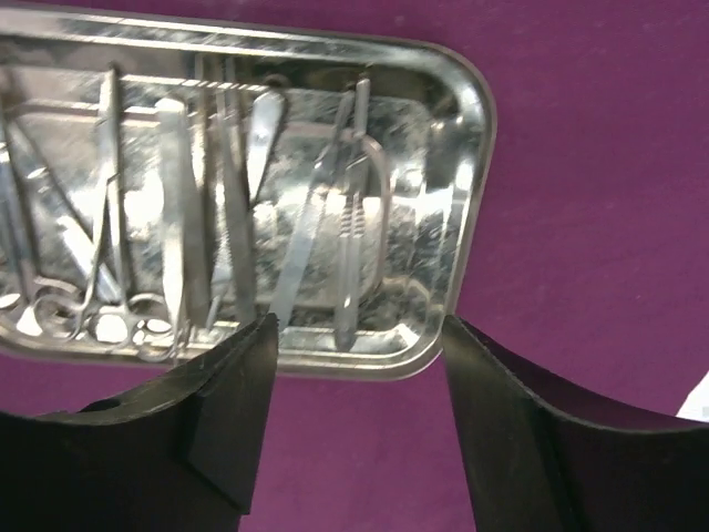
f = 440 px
teleop check: sideways distance from claw to the purple cloth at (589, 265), in inches? Roughly is fine. Answer in JSON. Positive means right. -> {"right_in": 4}
Determine the axial distance between the fingertips and the rectangular shiny steel tray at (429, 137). Answer in inches. Roughly is fine. Answer in JSON. -> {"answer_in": 3}
Which way is the rectangular shiny steel tray, left or right of the gripper jaws? Answer in JSON. -> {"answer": "right"}
Along the tool's pointing axis, how far past the tip is the purple cloth, in inches? Roughly is fine. Answer in JSON. -> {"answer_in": 2}
